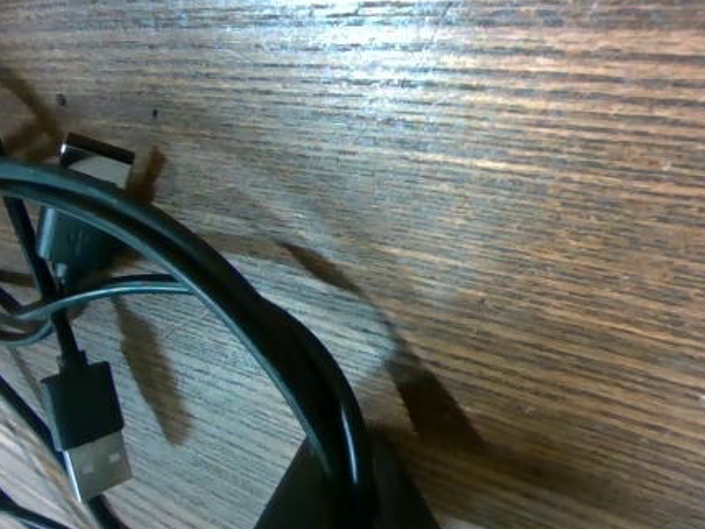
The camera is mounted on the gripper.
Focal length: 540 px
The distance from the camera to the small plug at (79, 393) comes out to 12 cm.
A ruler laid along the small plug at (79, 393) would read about 3 cm.
